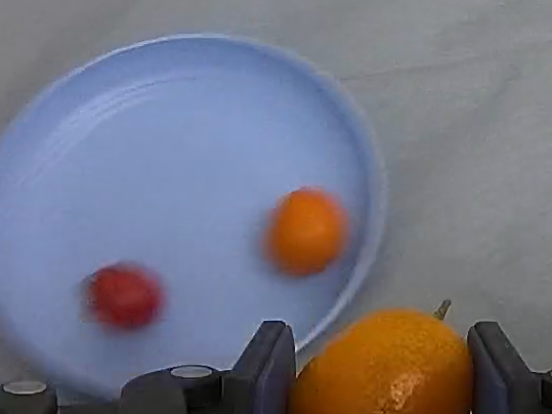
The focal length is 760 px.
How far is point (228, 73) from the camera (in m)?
0.396
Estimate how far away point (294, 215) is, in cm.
33.1
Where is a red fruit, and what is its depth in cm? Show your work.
Location: (125, 295)
Edges: (123, 263), (123, 328)
Span in the image = 328 - 263 = 65 px
True span: about 2.8 cm
Depth = focal length * true span / span in the image = 760 * 2.8 / 65 = 32.7 cm
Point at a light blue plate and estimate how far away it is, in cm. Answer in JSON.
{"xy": [159, 157], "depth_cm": 37.6}
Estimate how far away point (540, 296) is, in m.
0.342
